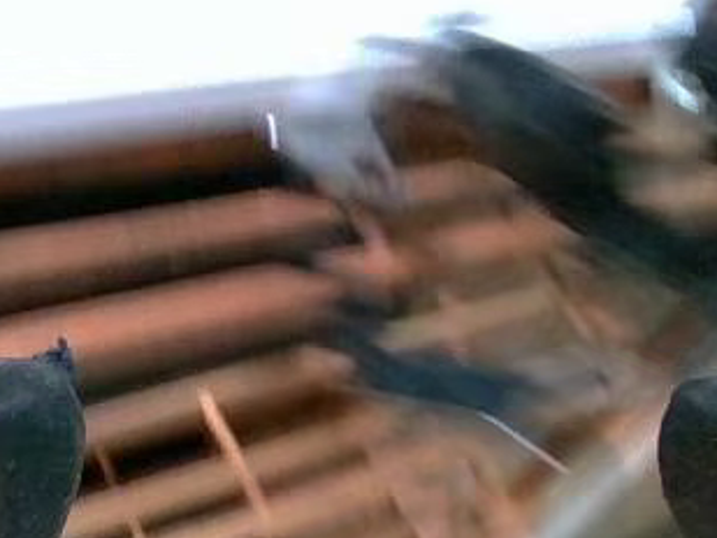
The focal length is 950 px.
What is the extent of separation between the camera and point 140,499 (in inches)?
16.20

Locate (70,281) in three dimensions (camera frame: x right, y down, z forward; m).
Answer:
(-0.083, 0.004, 0.265)

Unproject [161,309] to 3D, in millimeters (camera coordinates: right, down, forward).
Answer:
(-56, 12, 261)

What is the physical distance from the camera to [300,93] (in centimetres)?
30.6

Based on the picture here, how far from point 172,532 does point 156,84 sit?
0.222 m

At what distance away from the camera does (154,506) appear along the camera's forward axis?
1.351ft

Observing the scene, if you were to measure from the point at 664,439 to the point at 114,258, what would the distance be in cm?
19.7

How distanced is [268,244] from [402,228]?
0.046 metres

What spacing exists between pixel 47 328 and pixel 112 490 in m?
0.188

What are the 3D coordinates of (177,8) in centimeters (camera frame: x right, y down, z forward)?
(-5.4, -7.7, 27.7)

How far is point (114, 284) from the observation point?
0.272m

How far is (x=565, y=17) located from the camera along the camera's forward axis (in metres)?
0.342

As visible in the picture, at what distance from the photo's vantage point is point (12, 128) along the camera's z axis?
10.14 inches

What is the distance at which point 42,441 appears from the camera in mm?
86

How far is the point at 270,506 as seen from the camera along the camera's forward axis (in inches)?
17.22

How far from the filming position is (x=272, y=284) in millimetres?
286
